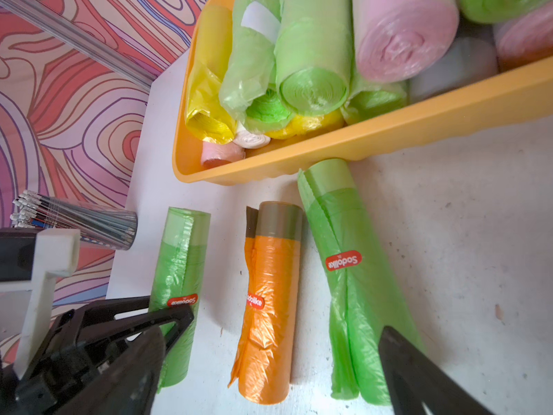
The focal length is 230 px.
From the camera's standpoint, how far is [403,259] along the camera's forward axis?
0.558 feet

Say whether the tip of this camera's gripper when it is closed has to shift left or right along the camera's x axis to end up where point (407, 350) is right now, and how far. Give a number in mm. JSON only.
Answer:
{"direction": "right", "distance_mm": 47}

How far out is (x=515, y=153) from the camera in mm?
144

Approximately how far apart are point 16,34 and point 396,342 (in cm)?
83.3

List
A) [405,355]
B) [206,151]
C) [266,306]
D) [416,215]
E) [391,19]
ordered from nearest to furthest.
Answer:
[405,355] → [391,19] → [416,215] → [266,306] → [206,151]

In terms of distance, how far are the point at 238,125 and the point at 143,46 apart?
1.728 ft

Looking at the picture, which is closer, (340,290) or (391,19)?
(391,19)

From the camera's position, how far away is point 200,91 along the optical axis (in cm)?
23.3

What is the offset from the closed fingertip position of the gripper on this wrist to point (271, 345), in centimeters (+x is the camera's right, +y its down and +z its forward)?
(-0.2, 5.4, 9.3)

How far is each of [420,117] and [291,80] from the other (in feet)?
0.258

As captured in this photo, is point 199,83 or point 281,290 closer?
point 281,290

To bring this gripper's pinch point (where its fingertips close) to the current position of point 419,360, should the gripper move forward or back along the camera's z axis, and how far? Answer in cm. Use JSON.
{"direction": "back", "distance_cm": 1.9}

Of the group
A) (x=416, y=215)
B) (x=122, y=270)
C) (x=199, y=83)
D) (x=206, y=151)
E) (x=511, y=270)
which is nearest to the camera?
(x=511, y=270)

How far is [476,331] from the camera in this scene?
0.457 ft

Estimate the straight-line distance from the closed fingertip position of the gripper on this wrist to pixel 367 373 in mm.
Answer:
76

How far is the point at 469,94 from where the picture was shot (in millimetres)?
103

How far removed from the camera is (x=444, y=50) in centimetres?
12.8

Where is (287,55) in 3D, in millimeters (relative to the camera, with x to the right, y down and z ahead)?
(6, -90, 147)

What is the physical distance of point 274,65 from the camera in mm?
166

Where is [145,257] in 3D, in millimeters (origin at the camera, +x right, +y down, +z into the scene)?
(-261, 91, 453)

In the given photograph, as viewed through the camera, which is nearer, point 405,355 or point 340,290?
point 405,355

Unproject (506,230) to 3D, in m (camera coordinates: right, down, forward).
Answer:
(0.134, 0.012, 0.139)

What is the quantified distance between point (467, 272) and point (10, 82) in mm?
817

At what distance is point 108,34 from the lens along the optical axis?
0.565m

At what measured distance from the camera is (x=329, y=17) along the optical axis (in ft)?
0.473

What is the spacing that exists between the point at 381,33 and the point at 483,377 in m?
0.184

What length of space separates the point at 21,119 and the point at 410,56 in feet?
2.411
